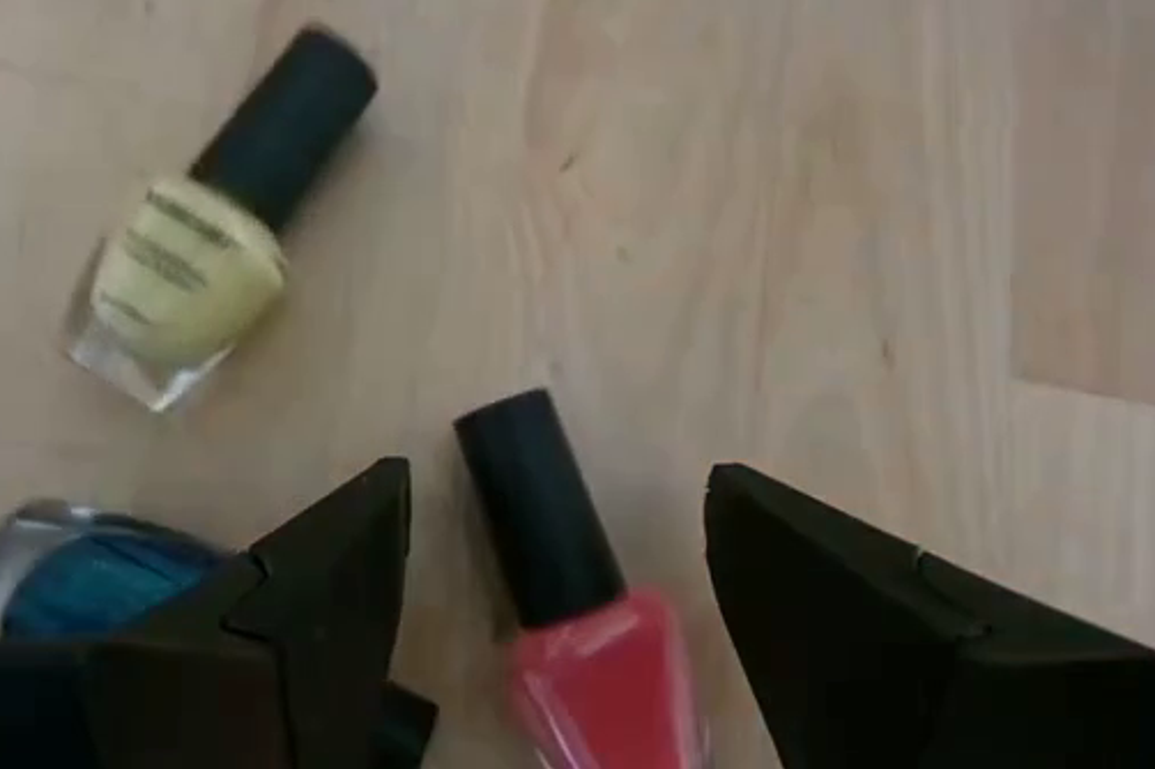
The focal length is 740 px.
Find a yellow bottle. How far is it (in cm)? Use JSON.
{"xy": [182, 286], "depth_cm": 10.4}
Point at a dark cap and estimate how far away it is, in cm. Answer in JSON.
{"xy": [555, 556], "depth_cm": 10.6}
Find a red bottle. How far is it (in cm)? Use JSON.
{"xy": [601, 671], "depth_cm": 10.3}
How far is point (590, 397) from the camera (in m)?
0.122
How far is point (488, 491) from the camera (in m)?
0.109
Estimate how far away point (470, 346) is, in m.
0.122
